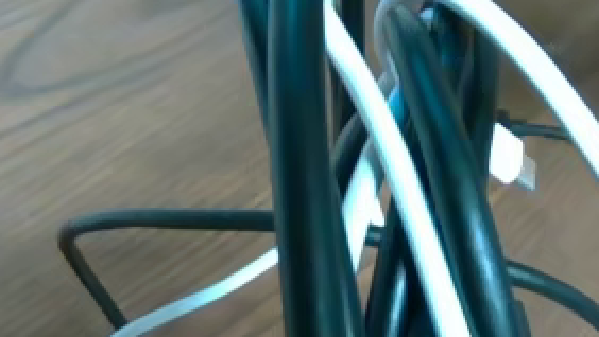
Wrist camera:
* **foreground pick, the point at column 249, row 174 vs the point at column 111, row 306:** The point at column 111, row 306.
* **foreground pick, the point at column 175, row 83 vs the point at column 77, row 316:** The point at column 77, row 316.
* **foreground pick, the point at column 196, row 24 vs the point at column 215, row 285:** The point at column 215, row 285.
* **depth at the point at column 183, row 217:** 0.352 m.
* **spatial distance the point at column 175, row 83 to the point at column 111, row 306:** 0.146 m.
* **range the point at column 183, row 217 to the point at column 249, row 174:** 0.043 m.
